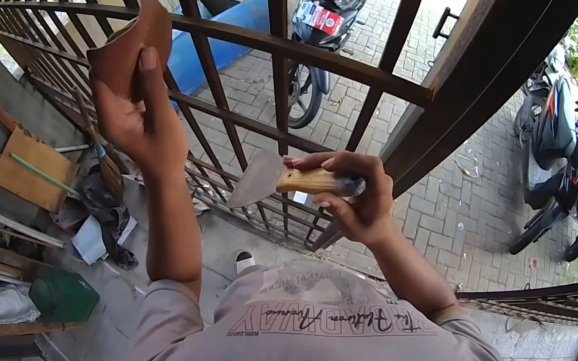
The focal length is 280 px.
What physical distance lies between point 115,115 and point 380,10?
10.824ft

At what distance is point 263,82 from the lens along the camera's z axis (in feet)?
6.88

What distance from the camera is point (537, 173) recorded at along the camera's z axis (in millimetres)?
1578

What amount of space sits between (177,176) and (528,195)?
2.30 meters

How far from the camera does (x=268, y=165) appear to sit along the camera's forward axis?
362 mm

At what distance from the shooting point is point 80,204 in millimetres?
1342

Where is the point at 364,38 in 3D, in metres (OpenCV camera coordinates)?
(0.736, -1.333, 2.365)

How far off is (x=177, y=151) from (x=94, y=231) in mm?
1454

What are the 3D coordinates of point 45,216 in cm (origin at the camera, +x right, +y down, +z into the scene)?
(-150.5, 28.5, 126.2)

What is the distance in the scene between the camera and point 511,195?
5.966ft

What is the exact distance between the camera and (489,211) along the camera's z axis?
68.90 inches

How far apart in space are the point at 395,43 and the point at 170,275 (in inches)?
16.04

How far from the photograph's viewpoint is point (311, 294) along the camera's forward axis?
1.114 ft

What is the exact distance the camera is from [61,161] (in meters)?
1.34

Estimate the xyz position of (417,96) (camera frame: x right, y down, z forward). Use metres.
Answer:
(0.123, -0.076, 0.240)

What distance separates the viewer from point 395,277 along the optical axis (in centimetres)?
37.1

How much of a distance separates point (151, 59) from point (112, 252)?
60.81 inches
